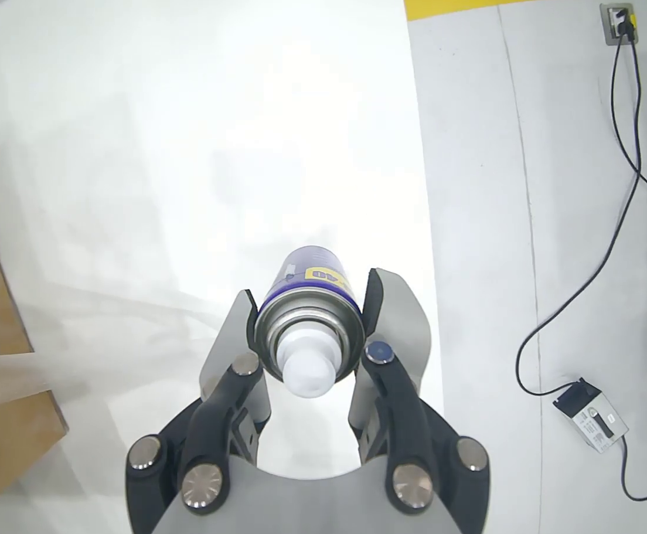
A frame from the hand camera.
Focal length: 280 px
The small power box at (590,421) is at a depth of 77.5 centimeters.
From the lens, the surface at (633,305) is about 86.6 centimeters away.
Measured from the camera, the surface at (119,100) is 21.4 centimeters away.
